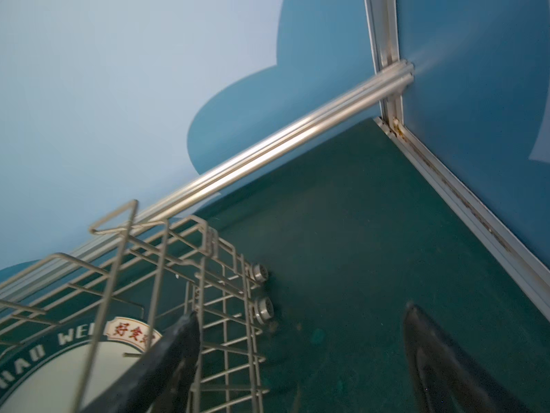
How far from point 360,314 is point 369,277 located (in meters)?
0.046

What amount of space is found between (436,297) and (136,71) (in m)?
0.503

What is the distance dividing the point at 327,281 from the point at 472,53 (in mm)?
321

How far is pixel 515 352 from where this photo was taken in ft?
0.723

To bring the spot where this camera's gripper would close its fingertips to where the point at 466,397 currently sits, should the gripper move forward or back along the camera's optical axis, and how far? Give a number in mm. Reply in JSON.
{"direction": "back", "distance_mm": 38}

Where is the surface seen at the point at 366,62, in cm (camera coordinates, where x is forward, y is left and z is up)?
(39.2, -16.9, 24.5)

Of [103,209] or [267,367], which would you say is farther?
[103,209]

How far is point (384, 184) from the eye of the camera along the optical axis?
37.4 cm

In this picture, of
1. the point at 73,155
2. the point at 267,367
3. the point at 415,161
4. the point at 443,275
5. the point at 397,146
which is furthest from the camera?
the point at 73,155

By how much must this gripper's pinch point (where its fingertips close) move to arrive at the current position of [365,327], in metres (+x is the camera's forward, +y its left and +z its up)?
(0.197, -0.108, -0.098)

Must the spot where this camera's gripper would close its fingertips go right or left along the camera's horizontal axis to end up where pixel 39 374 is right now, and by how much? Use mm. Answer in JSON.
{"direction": "left", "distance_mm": 245}

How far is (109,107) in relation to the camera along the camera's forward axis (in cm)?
38.5

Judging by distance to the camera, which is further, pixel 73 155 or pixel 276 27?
pixel 73 155

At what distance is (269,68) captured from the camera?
0.378 m

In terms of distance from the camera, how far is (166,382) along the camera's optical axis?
0.271ft

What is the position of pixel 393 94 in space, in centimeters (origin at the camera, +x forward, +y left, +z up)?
(39.2, -21.7, 19.2)

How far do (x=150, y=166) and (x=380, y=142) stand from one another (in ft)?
1.482

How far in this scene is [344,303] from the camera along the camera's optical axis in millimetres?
319

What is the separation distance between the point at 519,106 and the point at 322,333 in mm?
331

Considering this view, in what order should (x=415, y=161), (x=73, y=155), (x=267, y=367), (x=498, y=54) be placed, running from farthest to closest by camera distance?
(x=73, y=155) > (x=415, y=161) > (x=267, y=367) > (x=498, y=54)

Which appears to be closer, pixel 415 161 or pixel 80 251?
pixel 415 161

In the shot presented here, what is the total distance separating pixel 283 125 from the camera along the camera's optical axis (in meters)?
0.456

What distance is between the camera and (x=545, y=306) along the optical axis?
0.224 m

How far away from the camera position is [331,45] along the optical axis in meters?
0.365

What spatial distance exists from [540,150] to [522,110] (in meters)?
0.043

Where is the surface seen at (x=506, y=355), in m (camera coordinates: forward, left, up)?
(0.223, -0.232, -0.140)

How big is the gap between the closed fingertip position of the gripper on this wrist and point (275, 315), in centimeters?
28.2
